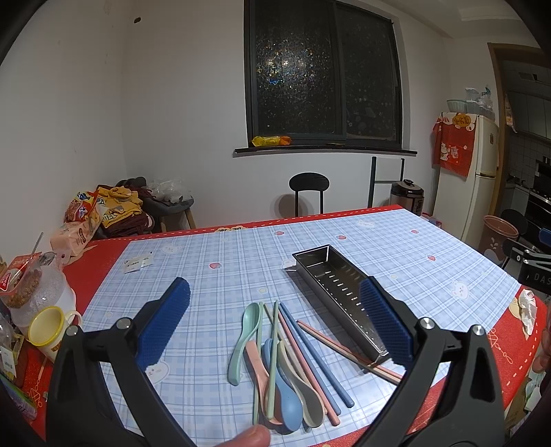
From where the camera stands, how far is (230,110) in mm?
1185

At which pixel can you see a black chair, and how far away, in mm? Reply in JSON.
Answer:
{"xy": [309, 182], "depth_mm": 1266}

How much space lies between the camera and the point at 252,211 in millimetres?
1457

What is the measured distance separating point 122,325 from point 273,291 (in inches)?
14.20

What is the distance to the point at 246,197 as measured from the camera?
1410 mm

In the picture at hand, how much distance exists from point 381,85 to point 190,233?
1.872 m

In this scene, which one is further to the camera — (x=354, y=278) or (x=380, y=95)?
(x=380, y=95)

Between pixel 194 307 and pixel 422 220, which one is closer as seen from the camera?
pixel 194 307

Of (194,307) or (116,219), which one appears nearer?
(194,307)

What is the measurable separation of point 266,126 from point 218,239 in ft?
3.397

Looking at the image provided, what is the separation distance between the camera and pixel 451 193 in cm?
142.6

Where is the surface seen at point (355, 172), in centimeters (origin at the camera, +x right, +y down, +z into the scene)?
(61.2, -37.4, 151.7)

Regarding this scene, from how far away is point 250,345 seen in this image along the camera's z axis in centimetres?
26.8

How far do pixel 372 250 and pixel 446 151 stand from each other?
5.598 feet

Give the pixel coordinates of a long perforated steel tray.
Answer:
[339, 296]

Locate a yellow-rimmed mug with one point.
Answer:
(48, 330)

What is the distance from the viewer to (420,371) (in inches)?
1.54

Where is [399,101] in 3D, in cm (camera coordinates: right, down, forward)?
(113.7, -109.1, 147.5)

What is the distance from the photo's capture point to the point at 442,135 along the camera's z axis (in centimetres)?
139.4

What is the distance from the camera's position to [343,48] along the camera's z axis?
122.0 cm
